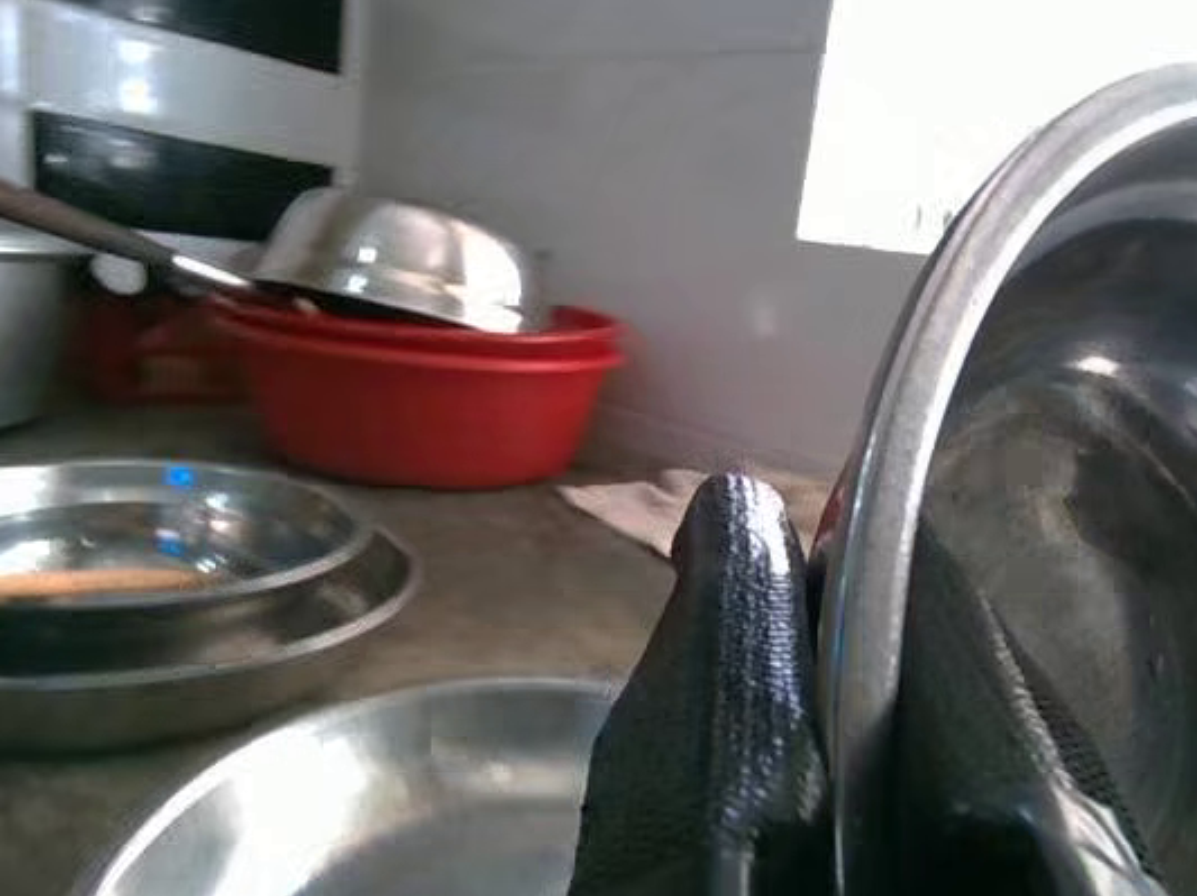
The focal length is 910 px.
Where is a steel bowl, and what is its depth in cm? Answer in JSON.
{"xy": [400, 257], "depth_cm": 58.4}
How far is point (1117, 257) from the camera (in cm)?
12.2
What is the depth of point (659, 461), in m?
0.74
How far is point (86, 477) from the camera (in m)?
0.36
